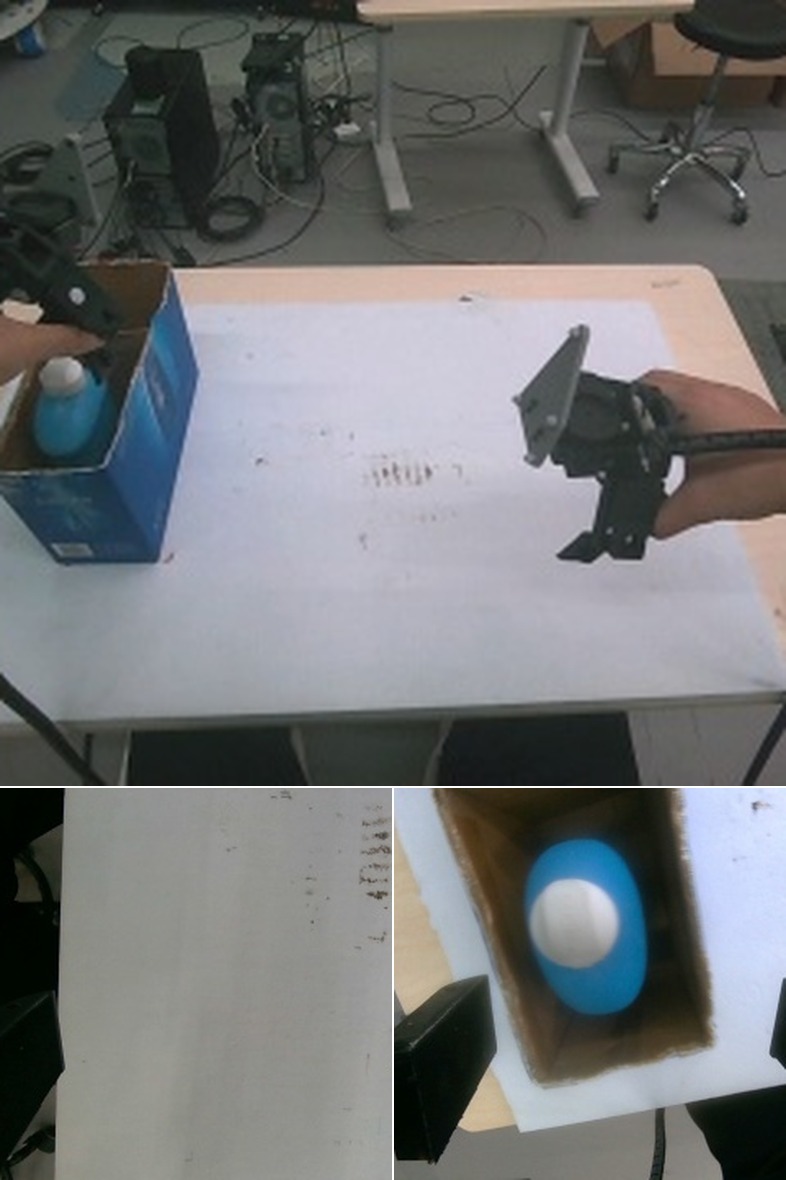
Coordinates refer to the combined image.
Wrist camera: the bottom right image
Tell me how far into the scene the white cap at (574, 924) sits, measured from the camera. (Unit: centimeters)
The white cap at (574, 924) lies at roughly 12.5 centimeters from the camera.
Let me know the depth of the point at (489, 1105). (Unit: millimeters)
The distance between the lens and the point at (489, 1105) is 394 millimeters.
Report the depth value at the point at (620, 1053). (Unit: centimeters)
Relative to the camera, the point at (620, 1053) sits at a depth of 19.2 centimeters.
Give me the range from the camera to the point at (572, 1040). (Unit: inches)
The z-distance from the camera to the point at (572, 1040) is 8.8 inches.
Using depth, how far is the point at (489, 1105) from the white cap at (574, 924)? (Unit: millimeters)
The white cap at (574, 924) lies at a distance from the point at (489, 1105) of about 328 millimeters.
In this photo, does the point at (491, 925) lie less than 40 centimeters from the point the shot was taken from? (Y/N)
Y.
